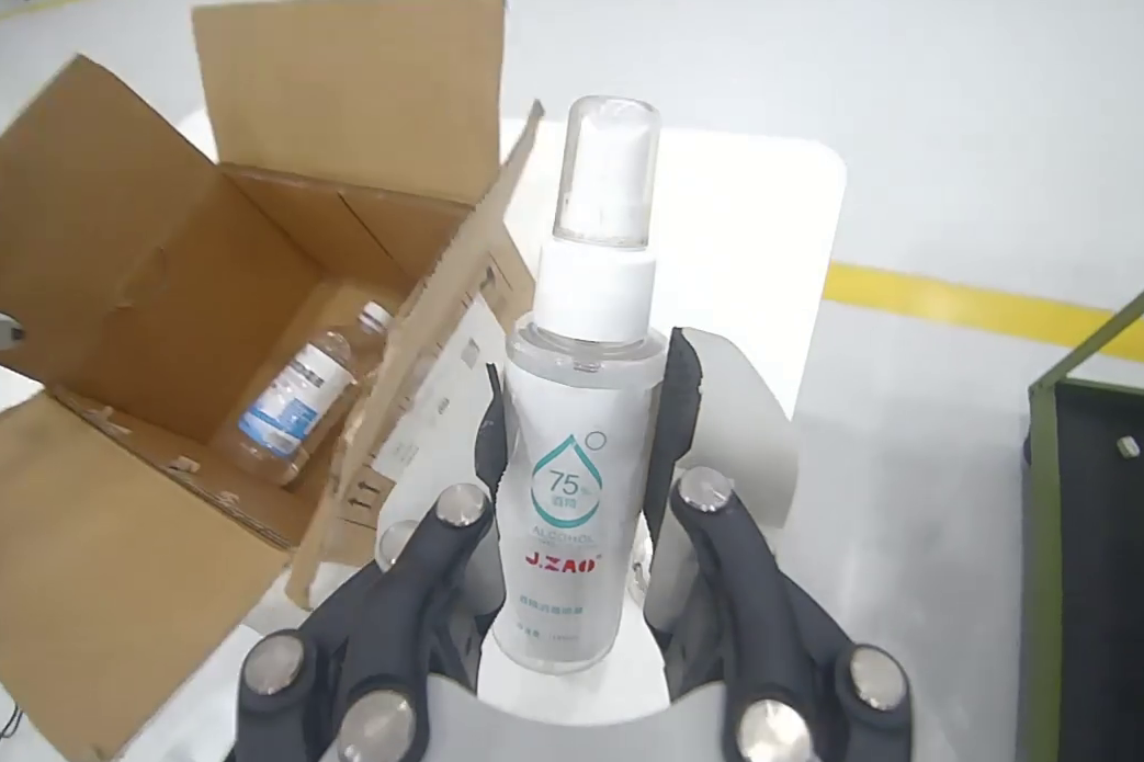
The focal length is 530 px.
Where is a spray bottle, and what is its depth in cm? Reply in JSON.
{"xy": [586, 362], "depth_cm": 10.9}
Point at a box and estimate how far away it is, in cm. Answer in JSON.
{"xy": [88, 535], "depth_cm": 29.1}
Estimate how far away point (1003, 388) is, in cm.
94.8
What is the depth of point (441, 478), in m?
0.10
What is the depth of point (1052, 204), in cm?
106.9
